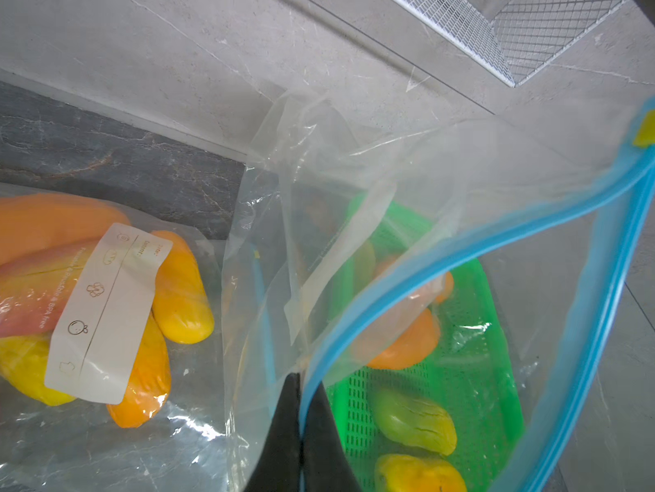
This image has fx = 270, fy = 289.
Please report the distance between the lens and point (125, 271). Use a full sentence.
The camera depth at point (125, 271) is 22.2cm.
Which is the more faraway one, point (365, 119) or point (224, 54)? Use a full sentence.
Of point (365, 119) and point (224, 54), the one farther from the camera is point (365, 119).
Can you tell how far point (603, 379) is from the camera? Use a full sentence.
Measured from the camera, point (603, 379) is 55.9cm away.
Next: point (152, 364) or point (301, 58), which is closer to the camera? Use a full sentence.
Point (152, 364) and point (301, 58) differ in depth, and the closer of them is point (152, 364).
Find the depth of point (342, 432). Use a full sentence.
The camera sees point (342, 432) at a depth of 33.2cm.
